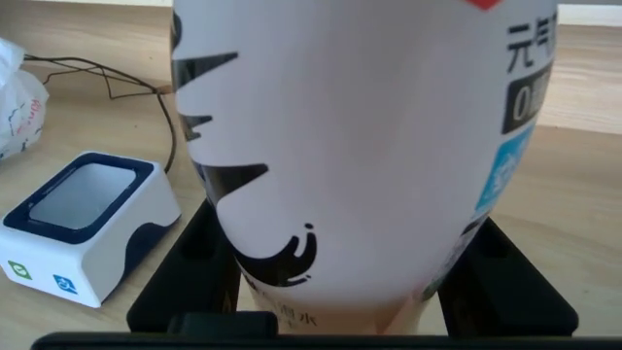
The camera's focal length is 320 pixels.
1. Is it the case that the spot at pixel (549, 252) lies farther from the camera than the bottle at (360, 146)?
yes
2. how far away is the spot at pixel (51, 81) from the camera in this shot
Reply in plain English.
The spot at pixel (51, 81) sits 61.8 centimetres from the camera.
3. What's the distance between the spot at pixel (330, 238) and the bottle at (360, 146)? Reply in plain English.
The straight-line distance between the spot at pixel (330, 238) and the bottle at (360, 146) is 2.0 centimetres.
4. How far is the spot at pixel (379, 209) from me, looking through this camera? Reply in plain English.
Along the camera's viewing axis, the spot at pixel (379, 209) is 5.9 centimetres out.
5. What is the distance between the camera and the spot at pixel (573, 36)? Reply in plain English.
The spot at pixel (573, 36) appears at a camera distance of 35.4 centimetres.
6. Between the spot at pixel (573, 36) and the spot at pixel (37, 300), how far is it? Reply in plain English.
The spot at pixel (37, 300) and the spot at pixel (573, 36) are 57.6 centimetres apart.
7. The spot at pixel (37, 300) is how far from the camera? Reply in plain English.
The distance between the lens and the spot at pixel (37, 300) is 24.1 centimetres.
